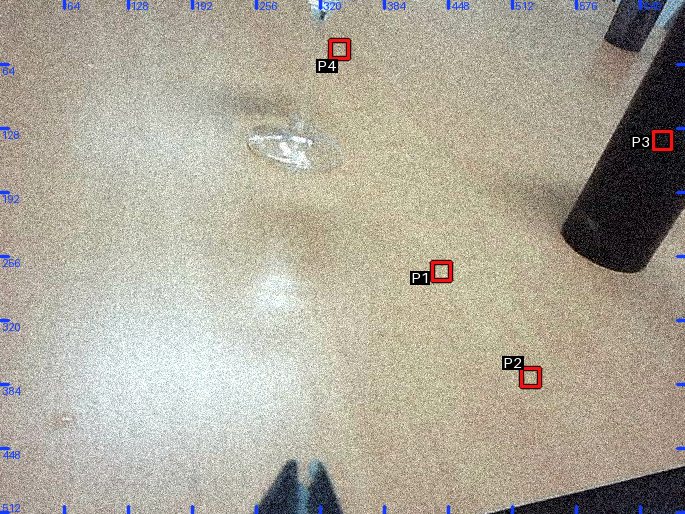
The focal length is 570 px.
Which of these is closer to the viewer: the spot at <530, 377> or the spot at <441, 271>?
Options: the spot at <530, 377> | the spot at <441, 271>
the spot at <530, 377>
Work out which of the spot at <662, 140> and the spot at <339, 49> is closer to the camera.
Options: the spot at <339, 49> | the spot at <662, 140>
the spot at <662, 140>
